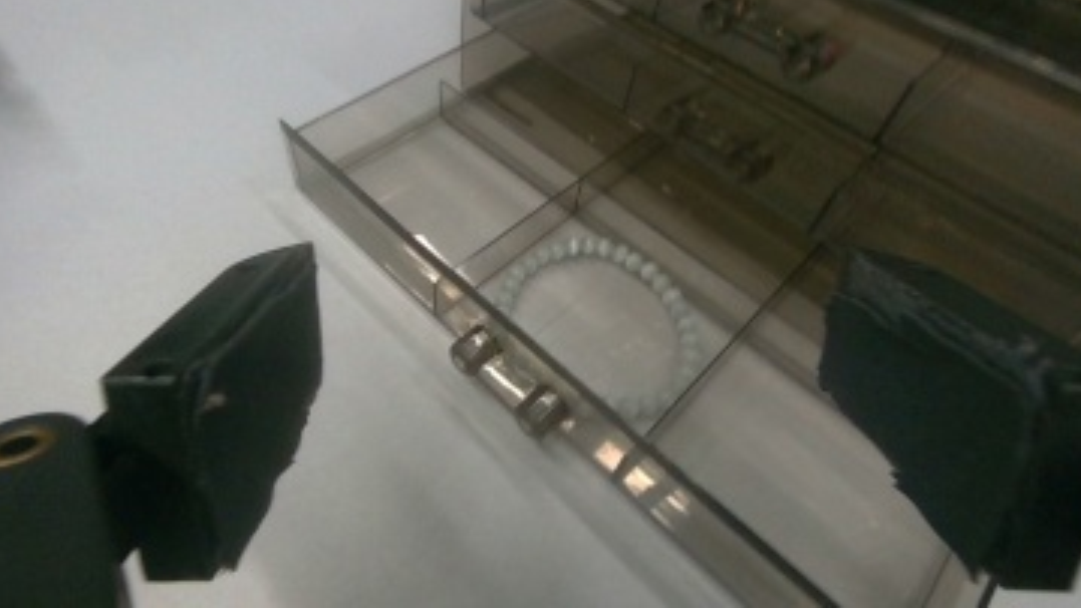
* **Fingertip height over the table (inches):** 3.3
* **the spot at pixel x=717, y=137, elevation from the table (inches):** 2.1
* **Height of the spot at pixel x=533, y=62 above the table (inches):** 1.4
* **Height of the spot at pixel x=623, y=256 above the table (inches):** 0.0
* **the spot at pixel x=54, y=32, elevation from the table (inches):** 0.0
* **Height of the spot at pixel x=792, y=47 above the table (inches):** 3.4
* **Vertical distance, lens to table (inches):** 6.8
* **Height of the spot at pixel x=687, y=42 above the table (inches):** 2.9
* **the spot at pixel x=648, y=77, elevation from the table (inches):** 2.2
